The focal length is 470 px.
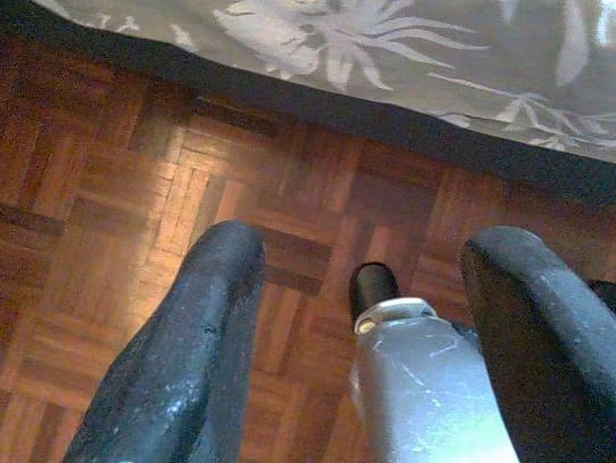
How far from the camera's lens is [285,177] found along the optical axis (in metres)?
0.68

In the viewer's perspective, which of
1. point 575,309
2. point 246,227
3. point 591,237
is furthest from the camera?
point 591,237

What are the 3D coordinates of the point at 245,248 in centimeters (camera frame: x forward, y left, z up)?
(9.2, 1.2, -0.3)

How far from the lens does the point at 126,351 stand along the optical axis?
6.4 cm

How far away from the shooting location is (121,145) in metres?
0.69

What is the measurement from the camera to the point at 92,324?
2.275 feet

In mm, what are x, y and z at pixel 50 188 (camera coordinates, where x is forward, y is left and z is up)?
(698, 385, 64)

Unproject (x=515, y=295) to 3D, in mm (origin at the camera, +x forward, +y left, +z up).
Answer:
(76, -35, -11)

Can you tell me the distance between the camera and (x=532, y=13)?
0.29 metres

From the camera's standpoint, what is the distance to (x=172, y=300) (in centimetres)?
7.1

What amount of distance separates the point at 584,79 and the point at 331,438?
22.95 inches

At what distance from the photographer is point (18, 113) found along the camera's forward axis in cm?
69.8

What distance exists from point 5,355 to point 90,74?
43.6 cm

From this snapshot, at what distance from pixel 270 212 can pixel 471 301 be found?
59.3 cm

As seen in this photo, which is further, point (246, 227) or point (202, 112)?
point (202, 112)

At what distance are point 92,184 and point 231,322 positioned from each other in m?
0.70

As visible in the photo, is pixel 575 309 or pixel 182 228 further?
pixel 182 228

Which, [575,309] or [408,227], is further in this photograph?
[408,227]

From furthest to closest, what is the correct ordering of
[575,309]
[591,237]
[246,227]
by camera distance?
[591,237]
[246,227]
[575,309]

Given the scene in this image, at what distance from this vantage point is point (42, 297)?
0.70 meters

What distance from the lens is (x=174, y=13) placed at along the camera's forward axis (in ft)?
1.26

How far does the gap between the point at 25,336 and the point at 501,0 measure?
74.8cm

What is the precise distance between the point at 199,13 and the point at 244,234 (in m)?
0.34
